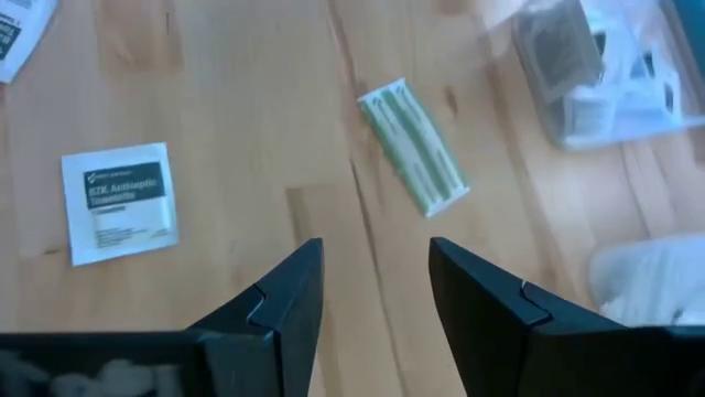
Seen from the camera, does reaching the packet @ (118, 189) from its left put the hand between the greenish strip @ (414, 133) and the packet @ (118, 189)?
No

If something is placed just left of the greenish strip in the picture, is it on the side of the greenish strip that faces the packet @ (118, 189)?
Yes

